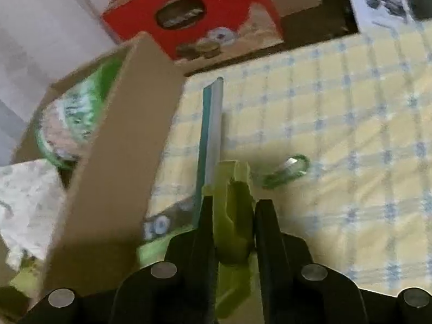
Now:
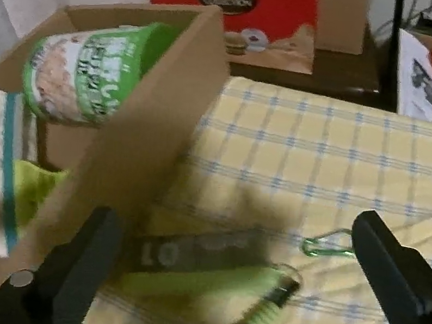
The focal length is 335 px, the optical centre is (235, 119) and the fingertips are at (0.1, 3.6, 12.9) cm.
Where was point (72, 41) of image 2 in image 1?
[58, 100]
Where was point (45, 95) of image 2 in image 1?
[54, 144]
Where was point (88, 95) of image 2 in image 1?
[77, 129]
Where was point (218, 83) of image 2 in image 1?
[179, 86]
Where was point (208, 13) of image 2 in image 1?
[139, 36]
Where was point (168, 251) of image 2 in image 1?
[161, 223]
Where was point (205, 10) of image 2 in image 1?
[138, 35]
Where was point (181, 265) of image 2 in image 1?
[171, 228]
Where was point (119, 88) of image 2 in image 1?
[94, 114]
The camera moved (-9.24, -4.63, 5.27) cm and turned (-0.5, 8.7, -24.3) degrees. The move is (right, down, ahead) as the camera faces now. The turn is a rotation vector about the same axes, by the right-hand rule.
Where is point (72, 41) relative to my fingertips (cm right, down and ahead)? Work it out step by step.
Same point in image 1: (58, 100)
Lens distortion: too large to triangulate
Estimated depth: about 28.2 cm
Right of the camera: about -15.3 cm
Down from the camera: about -7.3 cm
From the fingertips = (right, down, depth) - fingertips = (-15.3, -7.3, 28.2) - (0.1, 3.6, 12.9) = (-15.4, -10.9, 15.3) cm
Would the fingertips close on that exact spot? no
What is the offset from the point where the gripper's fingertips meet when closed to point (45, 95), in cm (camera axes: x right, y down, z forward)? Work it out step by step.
Same point in image 1: (54, 144)
Lens distortion: too large to triangulate
Estimated depth: about 28.1 cm
Right of the camera: about -17.9 cm
Down from the camera: about -2.3 cm
From the fingertips = (right, down, depth) - fingertips = (-17.9, -2.3, 28.1) - (0.1, 3.6, 12.9) = (-18.0, -5.9, 15.2) cm
Would the fingertips close on that exact spot? no
